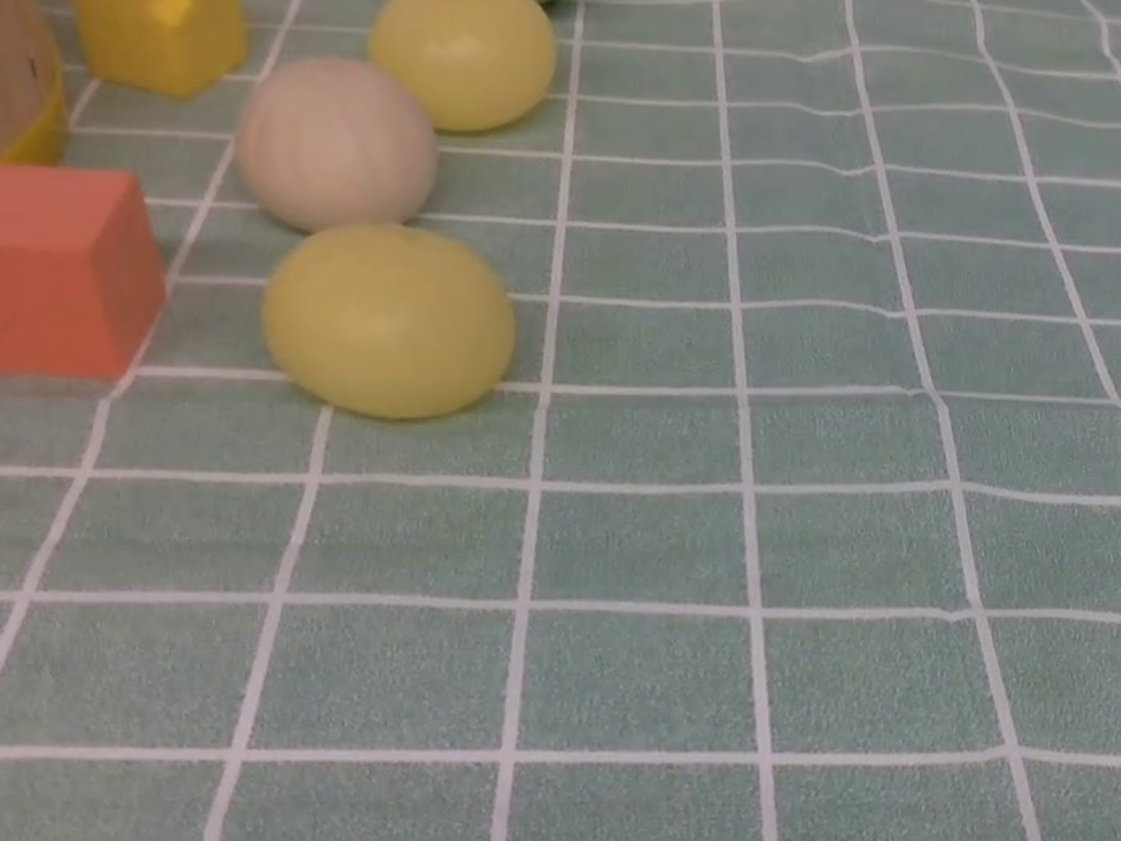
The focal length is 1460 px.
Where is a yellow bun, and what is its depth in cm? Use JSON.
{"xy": [392, 314], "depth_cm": 32.5}
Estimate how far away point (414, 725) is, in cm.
27.7
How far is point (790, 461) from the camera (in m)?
0.344
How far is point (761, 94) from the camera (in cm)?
48.1
